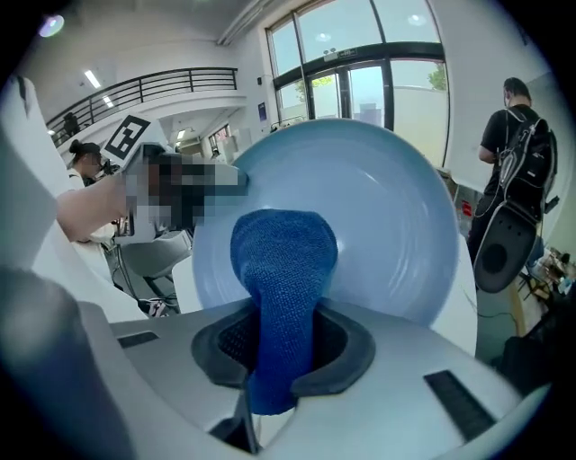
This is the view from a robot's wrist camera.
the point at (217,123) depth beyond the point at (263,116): 1.46 m.
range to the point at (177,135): 3.88 m.
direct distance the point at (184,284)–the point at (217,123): 6.50 m.
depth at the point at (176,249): 0.68 m.
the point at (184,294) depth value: 0.26 m.
